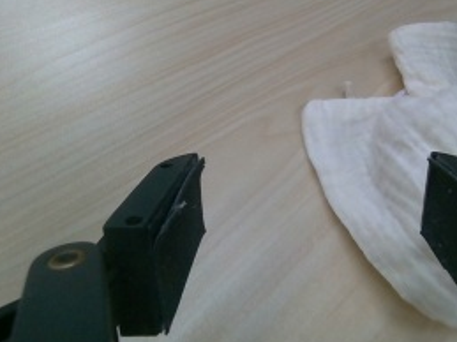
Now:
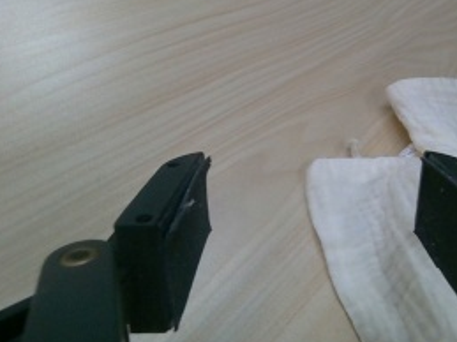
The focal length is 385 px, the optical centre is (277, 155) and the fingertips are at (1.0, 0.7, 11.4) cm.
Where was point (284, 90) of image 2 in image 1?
[290, 55]
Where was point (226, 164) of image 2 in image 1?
[232, 127]
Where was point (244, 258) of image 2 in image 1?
[249, 208]
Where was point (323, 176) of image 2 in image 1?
[318, 115]
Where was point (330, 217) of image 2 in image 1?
[325, 149]
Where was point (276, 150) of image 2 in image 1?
[280, 109]
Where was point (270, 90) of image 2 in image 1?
[276, 57]
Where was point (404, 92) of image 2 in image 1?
[404, 39]
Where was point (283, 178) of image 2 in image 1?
[289, 137]
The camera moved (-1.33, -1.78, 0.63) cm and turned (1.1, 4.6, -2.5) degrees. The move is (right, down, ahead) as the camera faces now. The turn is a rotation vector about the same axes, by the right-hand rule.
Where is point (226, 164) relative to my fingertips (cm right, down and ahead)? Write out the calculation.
In image 1: (232, 127)
Lens distortion: small
Corrected for the turn = (232, 127) rotated by (-1.1, -4.6, 2.5) degrees = (202, 131)
Shift in y = 131 - 164 = -33 px
Pixels from centre = 131 - 155 = -24 px
Depth = (focal length * move down - pixels from centre * move ahead) / shift = (385 * (-1.78) - (-24) * 0.63) / (-33) = (-685.3 - (-15.12)) / (-33) = -670.18 / (-33) = 20.3 cm
Right of the camera = (x - centre x) * depth / focal length = (226 - 277) * 20.3 / 385 = -2.7 cm
Down from the camera = (y - centre y) * depth / focal length = (164 - 155) * 20.3 / 385 = 0.5 cm
Offset = (right, down, depth) - fingertips = (-2.7, 0.5, 20.3) - (1.0, 0.7, 11.4) = (-3.7, -0.2, 8.9) cm
Would the fingertips close on that exact spot? no
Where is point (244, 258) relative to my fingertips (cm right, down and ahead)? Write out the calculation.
In image 1: (249, 208)
Lens distortion: small
Corrected for the turn = (249, 208) rotated by (-1.1, -4.6, 2.5) degrees = (215, 214)
Shift in y = 214 - 258 = -44 px
Pixels from centre = 214 - 155 = 59 px
Depth = (focal length * move down - pixels from centre * move ahead) / shift = (385 * (-1.78) - 59 * 0.63) / (-44) = (-685.3 - 37.17) / (-44) = -722.47 / (-44) = 16.4 cm
Right of the camera = (x - centre x) * depth / focal length = (244 - 277) * 16.4 / 385 = -1.4 cm
Down from the camera = (y - centre y) * depth / focal length = (258 - 155) * 16.4 / 385 = 4.4 cm
Offset = (right, down, depth) - fingertips = (-1.4, 4.4, 16.4) - (1.0, 0.7, 11.4) = (-2.4, 3.7, 5.0) cm
Would the fingertips close on that exact spot? no
